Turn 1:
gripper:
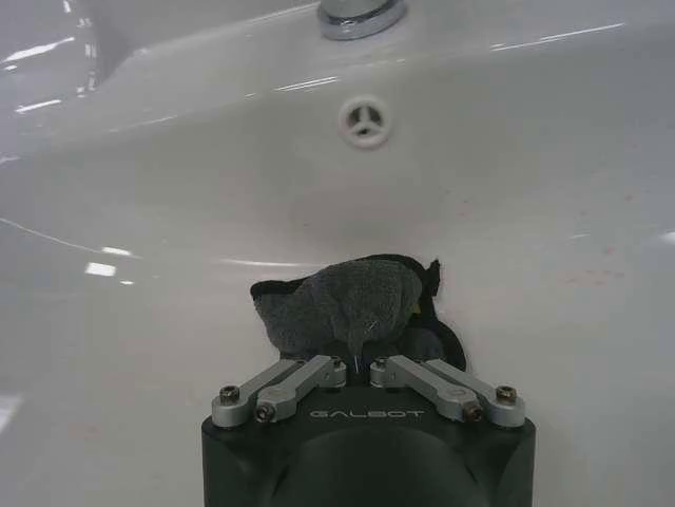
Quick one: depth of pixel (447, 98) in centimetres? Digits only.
20

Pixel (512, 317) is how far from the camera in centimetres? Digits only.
22

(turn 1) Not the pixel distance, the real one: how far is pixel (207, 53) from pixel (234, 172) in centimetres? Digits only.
9

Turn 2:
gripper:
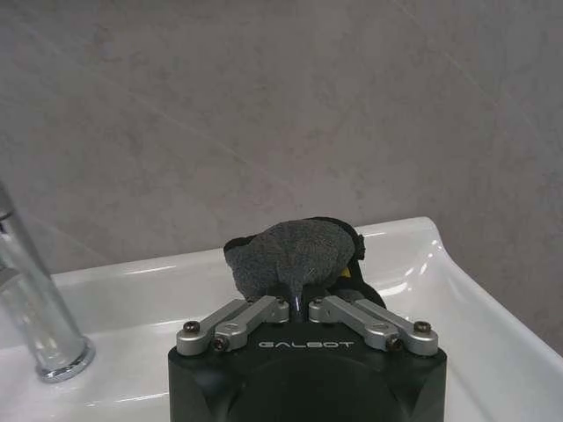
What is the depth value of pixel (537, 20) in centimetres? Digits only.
34

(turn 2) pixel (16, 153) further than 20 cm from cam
yes

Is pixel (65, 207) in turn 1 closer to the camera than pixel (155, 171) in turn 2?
yes

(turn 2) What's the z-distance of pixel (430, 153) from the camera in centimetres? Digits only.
38

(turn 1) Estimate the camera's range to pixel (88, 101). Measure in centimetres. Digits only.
28

